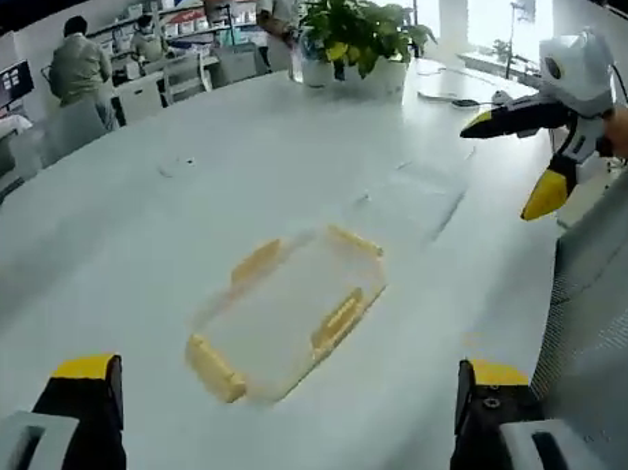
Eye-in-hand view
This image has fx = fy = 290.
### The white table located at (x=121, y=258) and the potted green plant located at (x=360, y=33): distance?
~75.9cm.

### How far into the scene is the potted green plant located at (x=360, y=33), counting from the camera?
~63.4cm.

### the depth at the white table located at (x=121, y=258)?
~31.1cm.

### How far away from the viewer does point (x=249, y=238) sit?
~33.1cm.

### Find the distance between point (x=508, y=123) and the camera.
~24.6cm.

